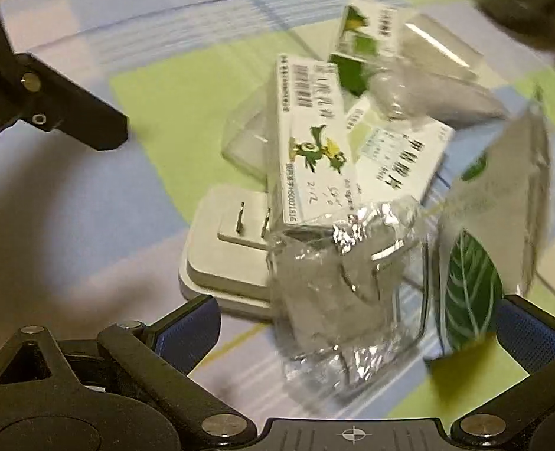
I want to know how far the spot at 387,75 is from the camera.
A) 54.9 centimetres
B) 29.5 centimetres
C) 15.9 centimetres
=> B)
Is the spot at 150,277 less than 12 centimetres away from where the picture was taken?
A) No
B) Yes
=> A)
distance camera the spot at 436,362
A) 15.7 centimetres
B) 44.7 centimetres
C) 22.3 centimetres
D) 31.6 centimetres
=> C)
Tell me: the spot at 85,67 or the spot at 120,172, which is nearer the camera?
A) the spot at 120,172
B) the spot at 85,67
=> A)
For this image, determine the depth of the spot at 192,240.
A) 21.4 centimetres
B) 85.3 centimetres
C) 170.2 centimetres
D) 42.7 centimetres
=> A)
What's the depth to the spot at 355,353?
A) 20.7 centimetres
B) 38.0 centimetres
=> A)
Report the point-to-point distance between the spot at 192,240 and the spot at 85,67.
A) 19.6 centimetres
B) 30.2 centimetres
=> A)
